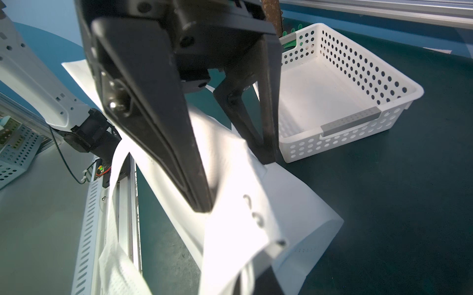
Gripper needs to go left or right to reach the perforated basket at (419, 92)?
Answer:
right
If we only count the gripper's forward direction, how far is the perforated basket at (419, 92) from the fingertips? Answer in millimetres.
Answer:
176
